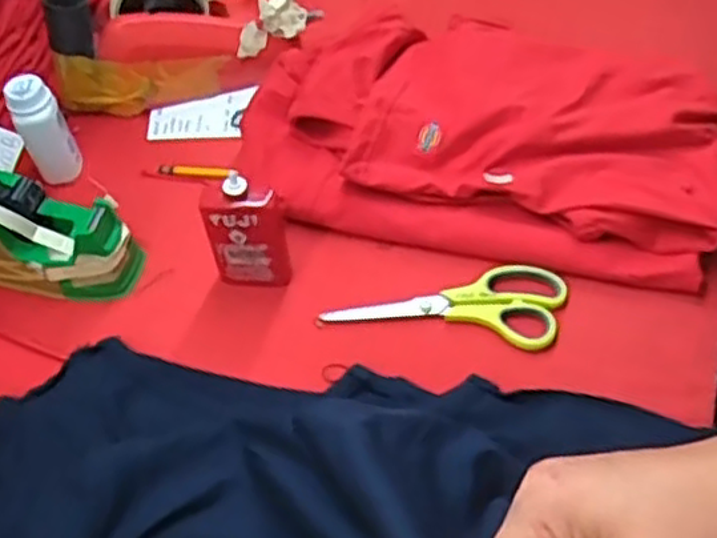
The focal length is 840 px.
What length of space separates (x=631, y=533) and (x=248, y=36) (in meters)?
0.604

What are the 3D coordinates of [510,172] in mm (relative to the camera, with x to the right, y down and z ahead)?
(125, -79, 697)

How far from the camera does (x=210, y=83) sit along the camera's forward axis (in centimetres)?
84.0

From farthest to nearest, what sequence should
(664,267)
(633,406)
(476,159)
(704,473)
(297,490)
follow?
1. (476,159)
2. (664,267)
3. (633,406)
4. (297,490)
5. (704,473)

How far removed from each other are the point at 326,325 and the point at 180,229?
16.8 cm

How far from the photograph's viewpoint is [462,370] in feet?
2.063

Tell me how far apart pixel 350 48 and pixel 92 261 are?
295 millimetres

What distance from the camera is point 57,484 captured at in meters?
0.570

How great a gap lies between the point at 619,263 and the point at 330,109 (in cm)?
27.0

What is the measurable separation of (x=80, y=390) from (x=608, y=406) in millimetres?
377

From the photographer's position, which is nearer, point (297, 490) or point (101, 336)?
point (297, 490)

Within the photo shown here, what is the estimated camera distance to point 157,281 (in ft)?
2.306

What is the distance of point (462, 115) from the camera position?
731 millimetres

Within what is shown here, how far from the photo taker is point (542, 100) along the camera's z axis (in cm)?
73.5

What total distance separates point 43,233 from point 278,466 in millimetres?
277

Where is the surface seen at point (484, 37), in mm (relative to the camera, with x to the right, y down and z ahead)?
(117, -213, 781)

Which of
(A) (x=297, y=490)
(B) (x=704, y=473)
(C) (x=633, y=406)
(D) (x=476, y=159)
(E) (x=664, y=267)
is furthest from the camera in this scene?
(D) (x=476, y=159)

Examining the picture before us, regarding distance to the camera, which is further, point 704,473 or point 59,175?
point 59,175

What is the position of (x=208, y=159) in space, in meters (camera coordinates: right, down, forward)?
(-0.136, -0.099, 0.760)

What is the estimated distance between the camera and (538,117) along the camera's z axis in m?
0.722

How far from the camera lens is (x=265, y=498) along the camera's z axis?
20.81 inches

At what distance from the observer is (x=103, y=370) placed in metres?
0.626

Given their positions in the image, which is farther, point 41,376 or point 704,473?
point 41,376
